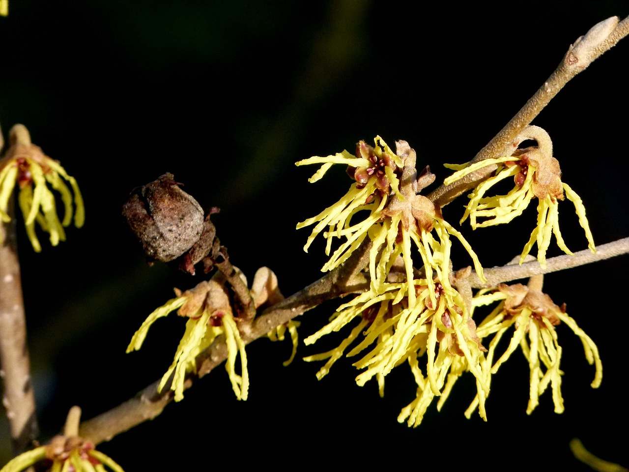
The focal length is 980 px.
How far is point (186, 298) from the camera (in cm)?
15.6
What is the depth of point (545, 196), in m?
0.136
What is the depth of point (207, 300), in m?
0.156
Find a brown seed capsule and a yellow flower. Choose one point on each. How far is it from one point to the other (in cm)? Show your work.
Brown seed capsule: at (164, 218), depth ≈ 13.5 cm
Yellow flower: at (409, 341), depth ≈ 14.4 cm
Difference in the image plane ≈ 3.9 cm
Depth difference = 14.4 − 13.5 = 0.9 cm
Total distance = √(difference in the image plane² + depth difference²) = √(3.9² + 0.9²) = 4.0 cm
